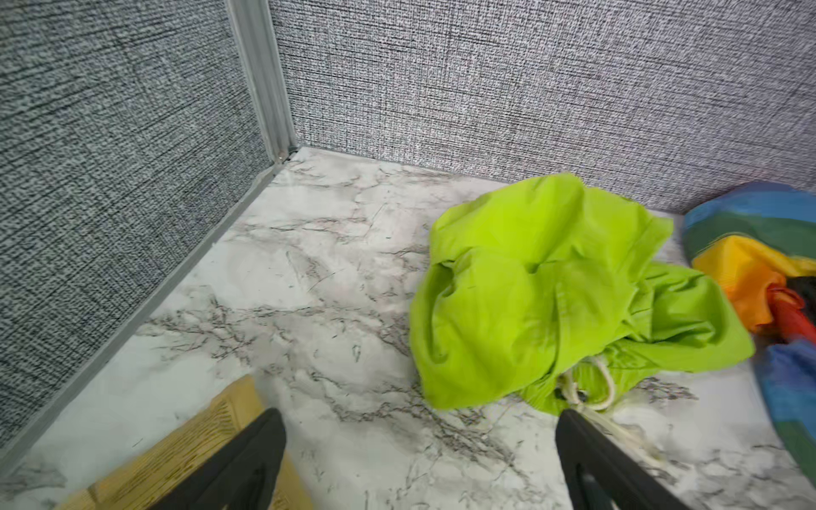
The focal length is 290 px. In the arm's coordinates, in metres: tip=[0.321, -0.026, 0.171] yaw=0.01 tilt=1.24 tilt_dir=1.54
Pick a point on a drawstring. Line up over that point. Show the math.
Drawstring: at (609, 389)
Going straight down, the gripper lands at: (394, 501)
Error right in the image ≈ 0.177 m
Error up in the image ≈ 0.065 m
Image right, in the arm's axes = (cos(yaw), sin(yaw)) = (cos(0.01), sin(0.01)) = (1.000, 0.010)
Image up, in the arm's axes = (-sin(yaw), cos(yaw)) = (-0.010, 1.000)
Move = error right * image right + error up * image up = 0.177 * (1.000, 0.010) + 0.065 * (-0.010, 1.000) = (0.176, 0.067) m
Goal = tip + move = (0.321, -0.026) + (0.176, 0.067) = (0.497, 0.041) m
Length of the move = sqrt(0.176^2 + 0.067^2) = 0.188 m
Already lined up (within 0.02 m)? 0.188 >= 0.02, so no
